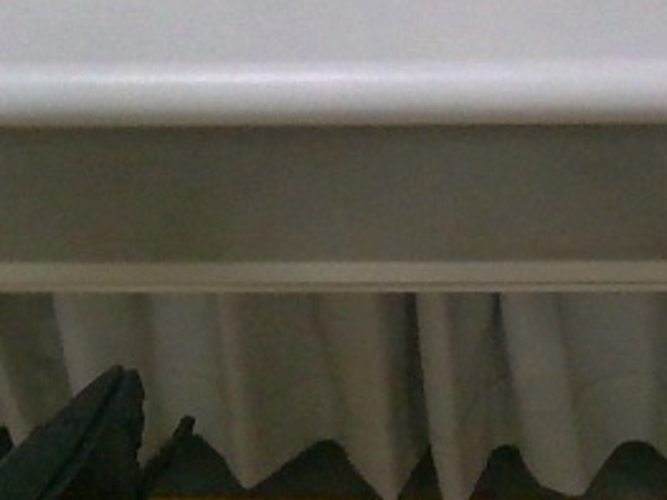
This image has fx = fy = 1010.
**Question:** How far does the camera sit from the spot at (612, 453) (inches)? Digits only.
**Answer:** 40.2

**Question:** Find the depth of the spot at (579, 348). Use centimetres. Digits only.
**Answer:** 92.8

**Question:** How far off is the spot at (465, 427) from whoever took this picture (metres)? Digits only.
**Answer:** 0.951

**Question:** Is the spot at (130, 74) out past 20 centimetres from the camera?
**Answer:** yep

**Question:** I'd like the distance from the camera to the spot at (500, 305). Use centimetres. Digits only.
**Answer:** 90.1

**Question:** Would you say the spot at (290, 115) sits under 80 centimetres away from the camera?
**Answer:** yep

